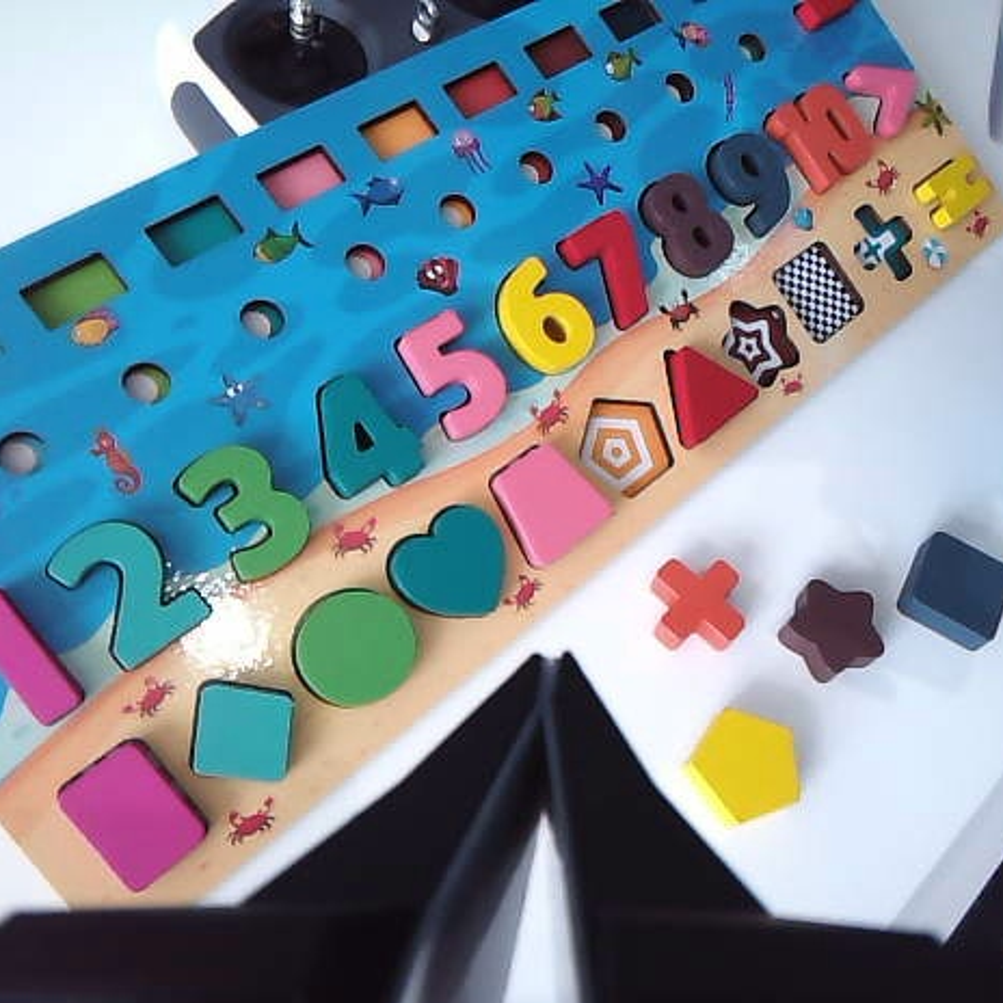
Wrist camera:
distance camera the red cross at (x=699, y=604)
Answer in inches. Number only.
12.7
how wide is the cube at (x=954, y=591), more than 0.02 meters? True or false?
true
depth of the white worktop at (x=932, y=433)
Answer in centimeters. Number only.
38.5
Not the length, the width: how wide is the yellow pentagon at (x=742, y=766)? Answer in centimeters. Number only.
3.4
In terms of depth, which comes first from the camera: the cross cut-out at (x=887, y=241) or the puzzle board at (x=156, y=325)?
puzzle board
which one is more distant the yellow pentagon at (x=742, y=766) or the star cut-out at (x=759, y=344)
star cut-out
